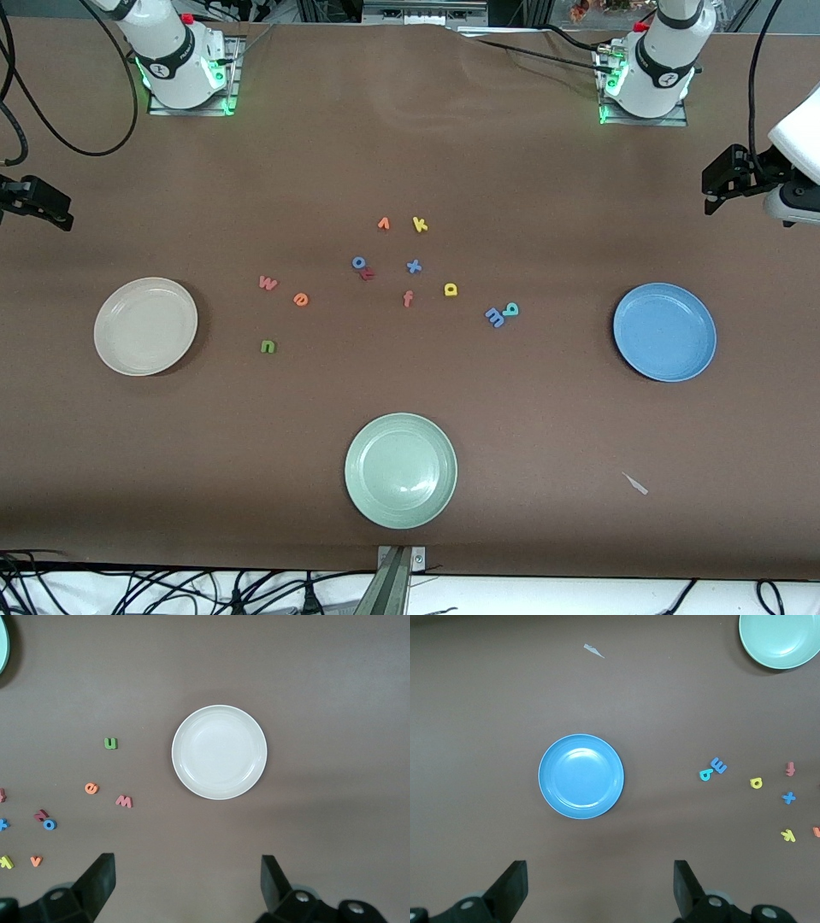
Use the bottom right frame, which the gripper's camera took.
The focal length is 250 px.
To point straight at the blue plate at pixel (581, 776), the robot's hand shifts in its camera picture up.
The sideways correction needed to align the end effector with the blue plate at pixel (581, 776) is 7.5 cm to the left.
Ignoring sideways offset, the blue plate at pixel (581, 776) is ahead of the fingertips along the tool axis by 43.0 cm.
